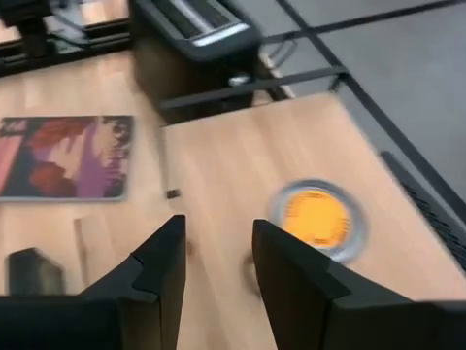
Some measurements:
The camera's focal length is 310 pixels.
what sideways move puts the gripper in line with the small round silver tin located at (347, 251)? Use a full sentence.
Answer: Seen from the wrist camera, the small round silver tin located at (347, 251) is offset from the fingertips by 11.6 centimetres right.
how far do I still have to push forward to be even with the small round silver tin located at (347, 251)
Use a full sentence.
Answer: Only counting the approach direction, the small round silver tin located at (347, 251) is forward of the fingertip plane by 12.3 centimetres.
